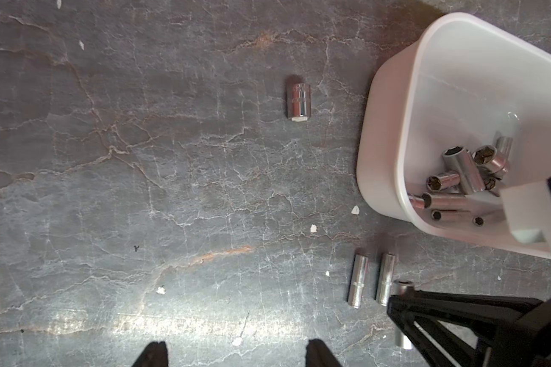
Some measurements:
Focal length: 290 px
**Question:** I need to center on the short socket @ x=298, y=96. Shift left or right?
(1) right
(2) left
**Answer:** 1

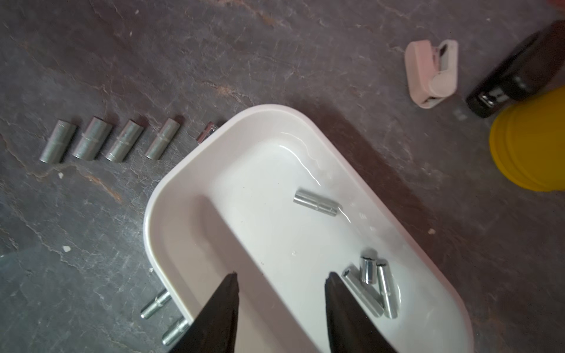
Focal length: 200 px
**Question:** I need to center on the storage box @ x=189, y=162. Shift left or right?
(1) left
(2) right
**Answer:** 1

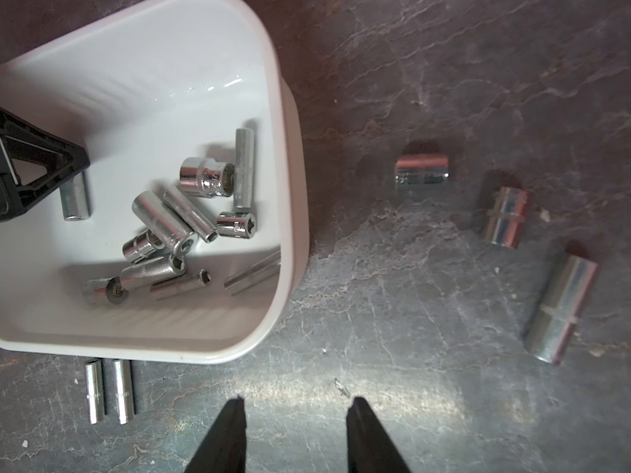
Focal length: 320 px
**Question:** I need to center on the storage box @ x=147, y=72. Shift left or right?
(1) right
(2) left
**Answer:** 2

